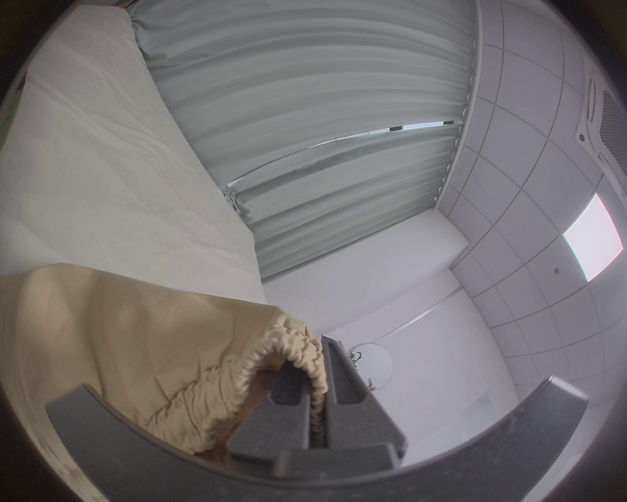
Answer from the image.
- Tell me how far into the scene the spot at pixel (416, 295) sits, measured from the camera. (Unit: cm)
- 233 centimeters.
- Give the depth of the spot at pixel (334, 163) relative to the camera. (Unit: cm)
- 123 centimeters.
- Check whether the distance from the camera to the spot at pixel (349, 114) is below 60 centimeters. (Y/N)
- N.
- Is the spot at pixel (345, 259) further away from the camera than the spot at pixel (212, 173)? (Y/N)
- Y.
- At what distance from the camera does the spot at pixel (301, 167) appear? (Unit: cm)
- 119 centimeters.
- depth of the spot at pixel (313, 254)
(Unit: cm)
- 206 centimeters.
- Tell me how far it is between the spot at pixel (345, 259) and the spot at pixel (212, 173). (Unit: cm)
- 172 centimeters.
